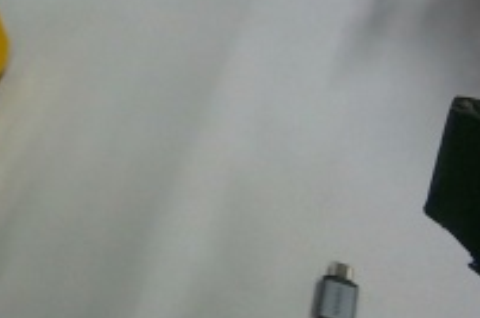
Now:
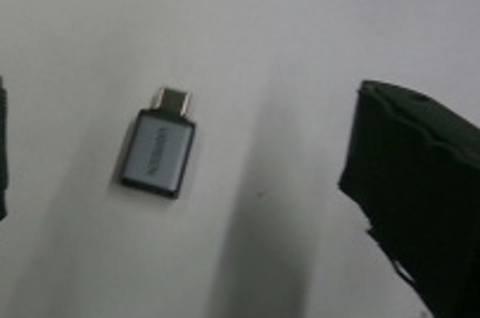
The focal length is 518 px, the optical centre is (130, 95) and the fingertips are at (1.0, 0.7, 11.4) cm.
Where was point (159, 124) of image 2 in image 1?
[336, 285]
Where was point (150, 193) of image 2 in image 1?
out of view
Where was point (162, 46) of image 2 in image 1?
[328, 235]
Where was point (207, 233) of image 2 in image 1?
out of view
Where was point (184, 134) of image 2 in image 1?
[351, 291]
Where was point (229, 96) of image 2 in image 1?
[375, 267]
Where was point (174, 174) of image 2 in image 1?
[348, 315]
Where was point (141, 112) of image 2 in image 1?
[324, 277]
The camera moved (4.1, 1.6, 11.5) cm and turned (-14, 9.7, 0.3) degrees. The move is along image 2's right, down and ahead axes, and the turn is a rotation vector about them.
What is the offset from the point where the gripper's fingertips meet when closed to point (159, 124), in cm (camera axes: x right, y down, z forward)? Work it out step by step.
Match in image 1: (336, 285)
Lens distortion: small
Corrected for the turn = (336, 285) rotated by (14, -9.7, -0.3) degrees = (232, 144)
Disparity in x = 232 − 159 = 73 px
Pixels from centre = 232 − 130 = 102 px
Depth = (focal length × move right − pixels from centre × move ahead) / disparity = (518 × 4.1 − 102 × 11.5) / 73 = (2123.8 − 1173) / 73 = 950.8 / 73 = 13.0 cm
Right of the camera = (x − centre x) × depth / focal length = (159 − 130) × 13.0 / 518 = 0.7 cm
Down from the camera = (y − centre y) × depth / focal length = (124 − 95) × 13.0 / 518 = 0.7 cm
From the fingertips = (right, down, depth) − fingertips = (0.7, 0.7, 13.0) − (1.0, 0.7, 11.4) = (-0.3, 0.0, 1.6) cm
Between the fingers? no
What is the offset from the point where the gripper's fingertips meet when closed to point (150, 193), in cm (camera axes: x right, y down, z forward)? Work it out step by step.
Match in image 1: out of view, so can't triangulate
Depth ≈ 12.3 cm
Right of the camera = (x − centre x) × depth / focal length = (150 − 130) × 12.3 / 518 = 0.5 cm
Down from the camera = (y − centre y) × depth / focal length = (193 − 95) × 12.3 / 518 = 2.3 cm
From the fingertips = (right, down, depth) − fingertips = (0.5, 2.3, 12.3) − (1.0, 0.7, 11.4) = (-0.5, 1.6, 0.9) cm
Between the fingers? maybe
